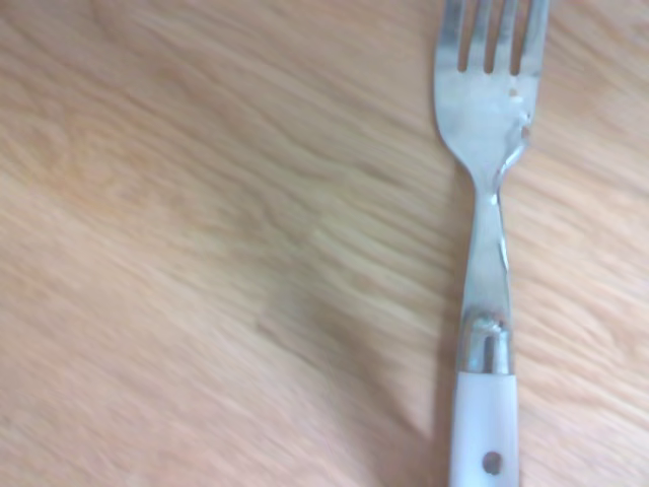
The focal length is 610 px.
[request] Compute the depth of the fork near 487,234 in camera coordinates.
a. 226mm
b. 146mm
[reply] b
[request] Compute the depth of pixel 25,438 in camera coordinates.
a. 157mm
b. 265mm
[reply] a
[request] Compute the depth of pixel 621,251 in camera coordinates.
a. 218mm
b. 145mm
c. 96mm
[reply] b
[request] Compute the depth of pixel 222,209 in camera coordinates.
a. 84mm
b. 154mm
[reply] b
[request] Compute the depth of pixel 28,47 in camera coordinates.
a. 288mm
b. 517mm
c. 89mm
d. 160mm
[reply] d
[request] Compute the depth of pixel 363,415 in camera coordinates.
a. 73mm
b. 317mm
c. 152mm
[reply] c
